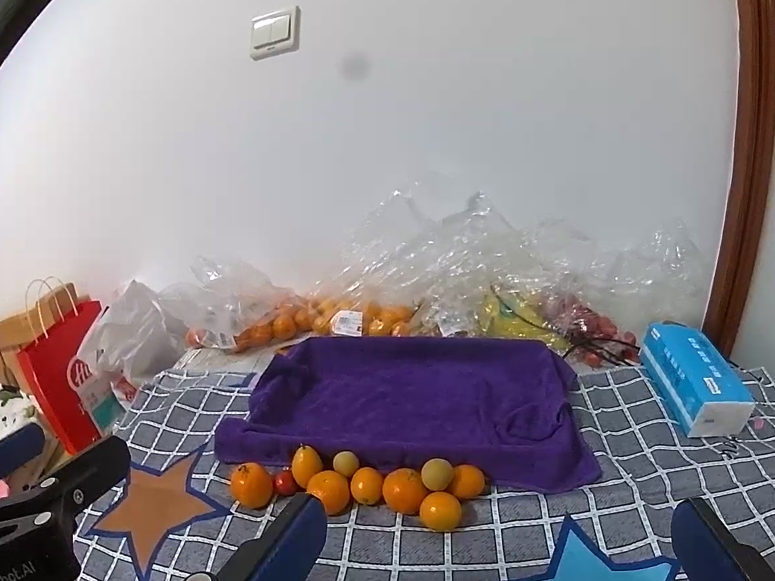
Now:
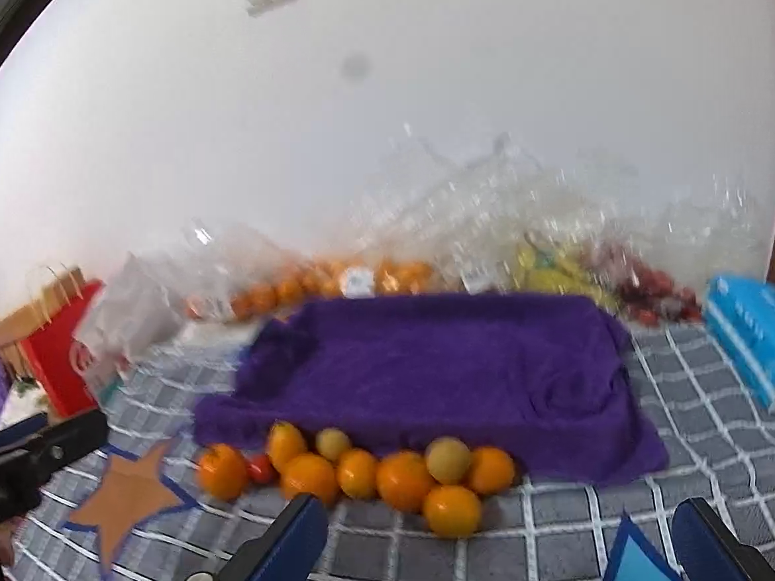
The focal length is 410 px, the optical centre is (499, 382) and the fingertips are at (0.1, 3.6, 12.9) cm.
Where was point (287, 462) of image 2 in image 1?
[309, 477]
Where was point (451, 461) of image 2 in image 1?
[439, 475]
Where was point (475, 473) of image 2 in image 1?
[456, 484]
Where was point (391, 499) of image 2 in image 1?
[394, 504]
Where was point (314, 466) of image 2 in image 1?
[332, 480]
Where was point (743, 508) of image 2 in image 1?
[659, 510]
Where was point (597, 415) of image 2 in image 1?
[547, 440]
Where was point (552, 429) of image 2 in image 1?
[513, 451]
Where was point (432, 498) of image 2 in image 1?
[426, 503]
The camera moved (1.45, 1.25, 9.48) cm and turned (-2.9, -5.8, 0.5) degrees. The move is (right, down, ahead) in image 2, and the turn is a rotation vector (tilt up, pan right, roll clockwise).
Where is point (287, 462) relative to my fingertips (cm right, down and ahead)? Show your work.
Same point in image 1: (309, 477)
Lens distortion: significant, but it mostly cancels in the depth
Corrected for the turn = (309, 477) rotated by (2.9, 5.8, -0.5) degrees = (360, 453)
Shift in x = 360 − 287 = 73 px
Pixels from centre = 360 − 499 = -139 px
Depth = (focal length × move right − pixels from centre × move ahead) ÷ shift = (410 × 1.45 − (-139) × 9.48) ÷ 73 = (594.5 − (-1317.72)) ÷ 73 = 1912.22 ÷ 73 = 26.2 cm
Right of the camera ≈ -15.2 cm
Down from the camera ≈ 5.8 cm
Offset = (right, down, depth) − fingertips = (-15.2, 5.8, 26.2) − (0.1, 3.6, 12.9) = (-15.3, 2.2, 13.3) cm
Would closing now pinch that exact spot? no
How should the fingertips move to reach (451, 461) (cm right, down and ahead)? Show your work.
Same point in image 1: (439, 475)
Lens distortion: small
Corrected for the turn = (439, 475) rotated by (2.9, 5.8, -0.5) degrees = (482, 453)
Shift in x = 482 − 451 = 31 px
Pixels from centre = 482 − 499 = -17 px
Depth = (focal length × move right − pixels from centre × move ahead) ÷ shift = (410 × 1.45 − (-17) × 9.48) ÷ 31 = (594.5 − (-161.16)) ÷ 31 = 755.66 ÷ 31 = 24.4 cm
Right of the camera = (x − centre x) × depth ÷ focal length = (451 − 499) × 24.4 ÷ 410 = -2.9 cm
Down from the camera = (y − centre y) × depth ÷ focal length = (461 − 382) × 24.4 ÷ 410 = 4.7 cm
Offset = (right, down, depth) − fingertips = (-2.9, 4.7, 24.4) − (0.1, 3.6, 12.9) = (-3.0, 1.1, 11.5) cm
Would closing now pinch that exact spot? no
